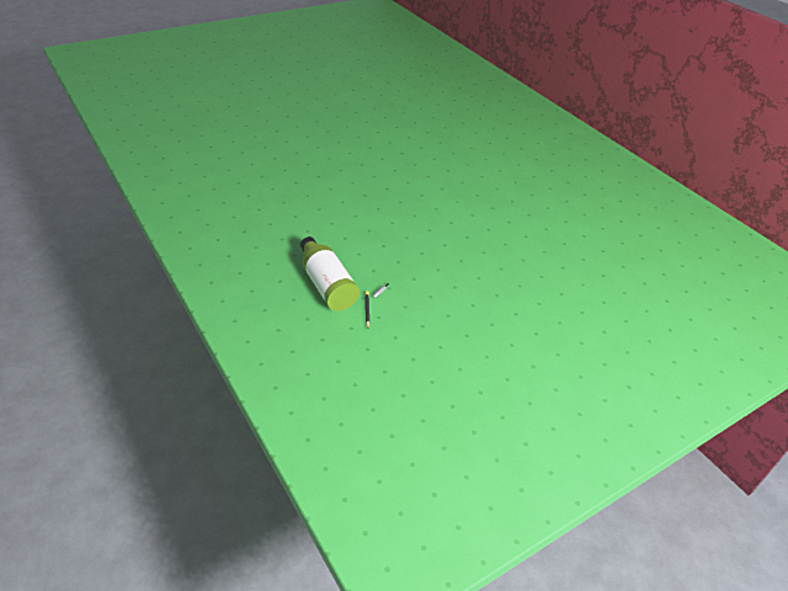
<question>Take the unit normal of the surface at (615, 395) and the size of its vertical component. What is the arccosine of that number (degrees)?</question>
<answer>0</answer>
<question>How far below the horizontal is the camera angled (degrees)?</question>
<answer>43</answer>
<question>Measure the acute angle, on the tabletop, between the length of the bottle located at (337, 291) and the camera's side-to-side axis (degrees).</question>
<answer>62</answer>
